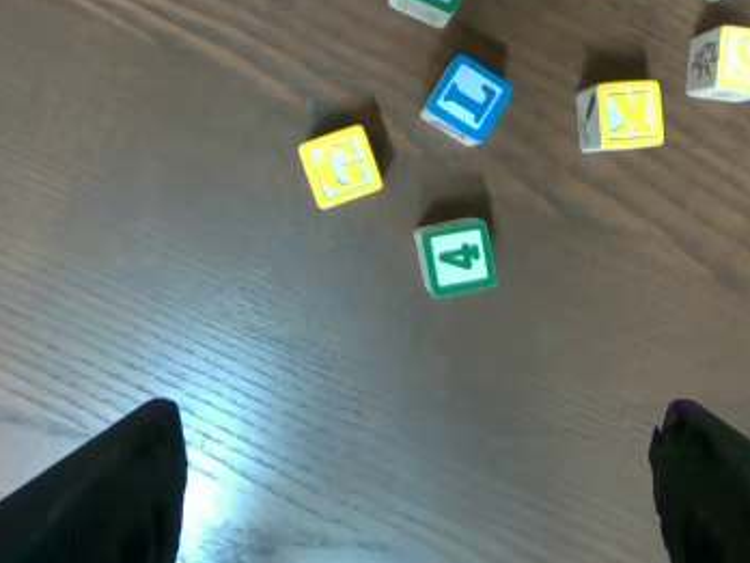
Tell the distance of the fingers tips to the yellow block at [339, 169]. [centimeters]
22.0 centimeters
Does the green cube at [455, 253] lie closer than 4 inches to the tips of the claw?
No
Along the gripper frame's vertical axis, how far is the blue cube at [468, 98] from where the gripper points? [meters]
Down: 0.028 meters
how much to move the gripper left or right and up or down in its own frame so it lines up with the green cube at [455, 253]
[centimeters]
Right: 1.9 centimeters and down: 9.0 centimeters
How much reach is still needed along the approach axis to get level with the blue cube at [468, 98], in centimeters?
23.0 centimeters
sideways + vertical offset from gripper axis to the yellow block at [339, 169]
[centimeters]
Left: 3.3 centimeters and down: 5.4 centimeters
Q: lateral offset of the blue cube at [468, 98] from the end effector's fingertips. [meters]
Right: 0.024 meters
